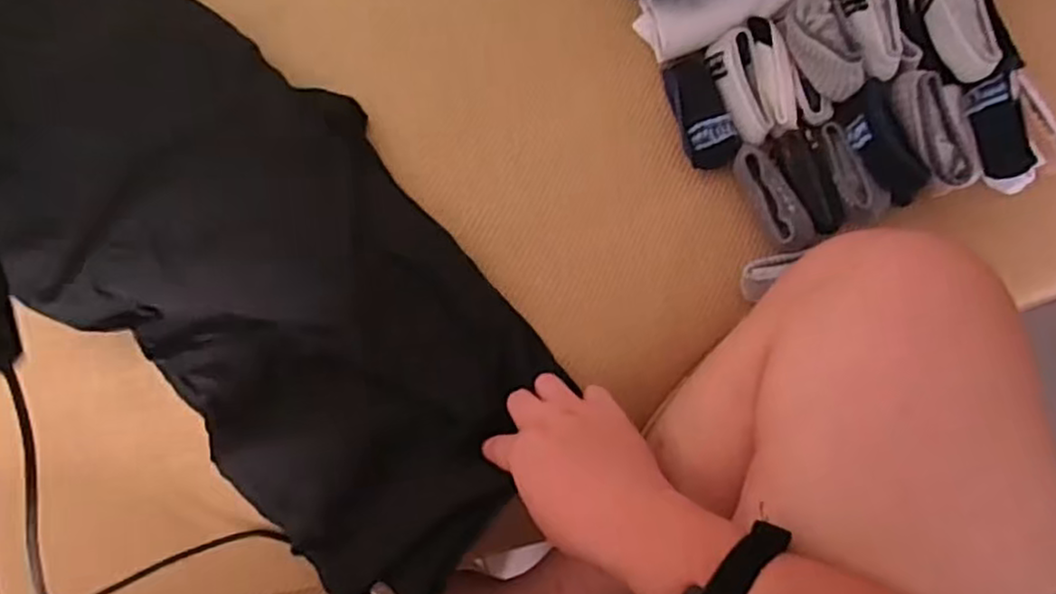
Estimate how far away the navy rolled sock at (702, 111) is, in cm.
57.0
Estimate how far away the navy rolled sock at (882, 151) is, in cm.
53.7
